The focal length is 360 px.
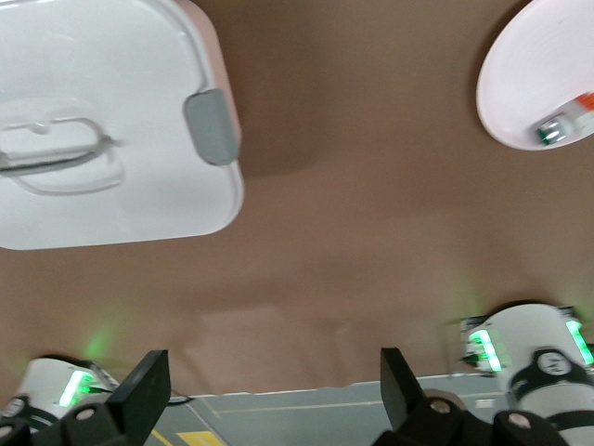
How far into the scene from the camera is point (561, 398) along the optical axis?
20.75 inches

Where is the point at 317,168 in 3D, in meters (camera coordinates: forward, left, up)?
(0.505, -0.027, 0.078)

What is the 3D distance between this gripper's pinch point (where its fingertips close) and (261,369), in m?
0.74

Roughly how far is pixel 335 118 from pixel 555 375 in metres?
0.52

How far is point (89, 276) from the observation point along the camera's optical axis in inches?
26.41

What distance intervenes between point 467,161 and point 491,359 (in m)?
0.38

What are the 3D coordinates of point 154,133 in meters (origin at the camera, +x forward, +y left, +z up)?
(0.314, 0.127, 0.080)

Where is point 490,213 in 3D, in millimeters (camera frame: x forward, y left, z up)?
(534, -286, 17)

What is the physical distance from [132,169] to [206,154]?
0.08 metres

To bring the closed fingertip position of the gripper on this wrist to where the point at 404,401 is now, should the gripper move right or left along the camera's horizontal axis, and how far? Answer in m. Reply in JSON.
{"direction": "right", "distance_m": 0.044}

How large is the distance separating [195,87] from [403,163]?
0.30 metres

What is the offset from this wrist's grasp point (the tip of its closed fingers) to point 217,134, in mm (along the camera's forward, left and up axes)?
(146, 60, 138)

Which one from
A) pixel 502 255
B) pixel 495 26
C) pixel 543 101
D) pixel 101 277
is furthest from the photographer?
pixel 101 277

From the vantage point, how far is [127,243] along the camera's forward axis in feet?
2.01

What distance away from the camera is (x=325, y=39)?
40.3cm

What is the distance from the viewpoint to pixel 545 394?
0.54 metres

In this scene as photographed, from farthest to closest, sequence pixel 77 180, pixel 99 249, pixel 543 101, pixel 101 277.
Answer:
pixel 101 277
pixel 99 249
pixel 543 101
pixel 77 180

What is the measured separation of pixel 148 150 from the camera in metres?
0.32

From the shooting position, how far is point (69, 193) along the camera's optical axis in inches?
14.24

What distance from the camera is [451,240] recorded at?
1.869 feet

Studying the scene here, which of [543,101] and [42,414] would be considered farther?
[42,414]

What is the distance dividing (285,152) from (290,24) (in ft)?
0.52

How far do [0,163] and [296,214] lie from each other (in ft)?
1.17

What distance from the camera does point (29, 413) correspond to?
0.76 meters

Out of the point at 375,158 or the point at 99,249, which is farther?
the point at 99,249

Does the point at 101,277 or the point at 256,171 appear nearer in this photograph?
the point at 256,171

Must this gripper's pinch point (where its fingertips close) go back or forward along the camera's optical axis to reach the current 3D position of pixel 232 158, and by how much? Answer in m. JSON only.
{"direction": "forward", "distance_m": 0.162}
